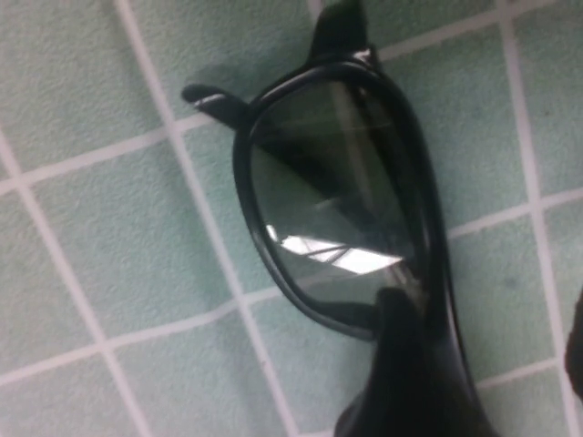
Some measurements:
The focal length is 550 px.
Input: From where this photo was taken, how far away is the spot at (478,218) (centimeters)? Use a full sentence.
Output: The spot at (478,218) appears at a camera distance of 14.5cm.
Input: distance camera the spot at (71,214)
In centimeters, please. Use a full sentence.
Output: The range from the camera to the spot at (71,214) is 13.8cm.
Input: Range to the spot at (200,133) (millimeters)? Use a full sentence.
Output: From the viewpoint of this photo, the spot at (200,133) is 133mm away.
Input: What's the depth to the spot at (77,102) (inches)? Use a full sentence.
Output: Measured from the camera, the spot at (77,102) is 5.1in away.
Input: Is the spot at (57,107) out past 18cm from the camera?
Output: No.
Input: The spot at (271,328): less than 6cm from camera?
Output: No.
